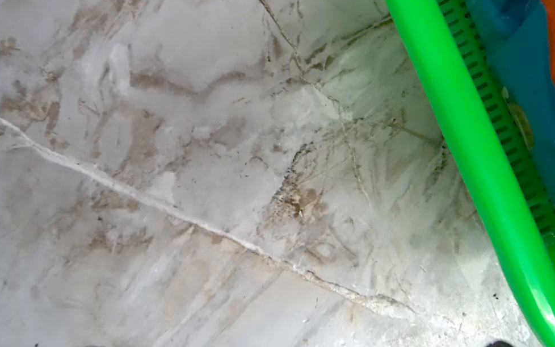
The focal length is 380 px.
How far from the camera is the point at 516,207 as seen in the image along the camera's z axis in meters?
0.125

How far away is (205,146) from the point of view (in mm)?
228

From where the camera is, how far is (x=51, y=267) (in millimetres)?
234

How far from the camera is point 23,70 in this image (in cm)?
23.2

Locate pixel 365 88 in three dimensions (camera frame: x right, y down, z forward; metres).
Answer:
(0.053, -0.048, 0.222)

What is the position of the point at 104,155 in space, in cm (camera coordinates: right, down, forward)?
(-10.2, -1.0, 23.1)

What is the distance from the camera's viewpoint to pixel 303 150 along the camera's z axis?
225mm

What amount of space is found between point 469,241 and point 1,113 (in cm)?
28.6

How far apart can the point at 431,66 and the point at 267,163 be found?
4.64 inches

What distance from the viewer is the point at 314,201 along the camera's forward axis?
0.738ft

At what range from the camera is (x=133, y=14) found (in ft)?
0.750

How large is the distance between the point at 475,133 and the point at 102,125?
201 mm

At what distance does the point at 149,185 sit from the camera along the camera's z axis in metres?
0.230

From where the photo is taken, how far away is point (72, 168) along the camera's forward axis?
0.762ft

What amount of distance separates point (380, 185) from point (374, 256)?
38mm

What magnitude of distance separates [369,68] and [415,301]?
0.130 meters

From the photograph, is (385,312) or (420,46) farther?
(385,312)

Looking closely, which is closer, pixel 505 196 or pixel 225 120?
pixel 505 196

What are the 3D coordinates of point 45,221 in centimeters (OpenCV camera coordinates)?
(-13.5, 2.6, 23.3)

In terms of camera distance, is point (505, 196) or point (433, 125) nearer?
point (505, 196)

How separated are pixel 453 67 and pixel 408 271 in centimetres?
13.0
